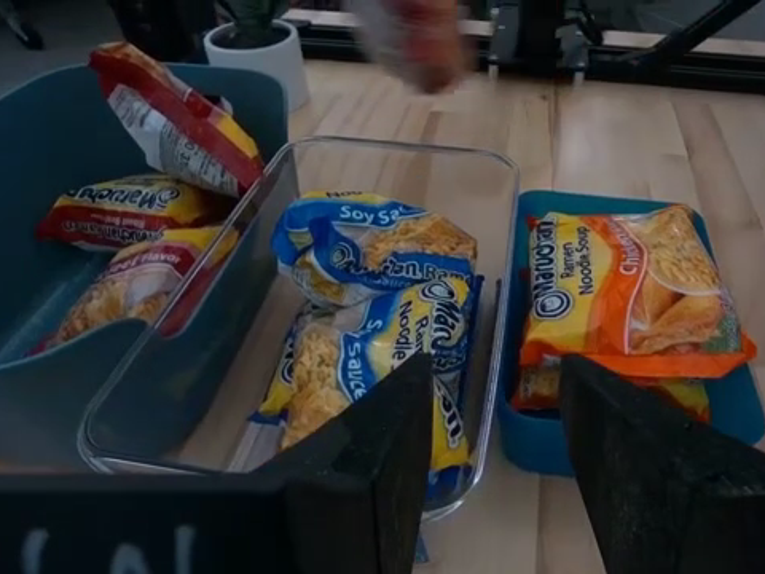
Measured from the fingertips in the gripper frame, the large teal bin located at column 42, row 144 lies 31 centimetres left, 3 centimetres up and 28 centimetres forward.
Measured at the fingertips, my distance to the yellow-and-blue Maruchan packet located at column 353, row 345 is 15 centimetres.
For alignment with the orange-and-yellow packet located at column 633, row 305, the direction of travel is right.
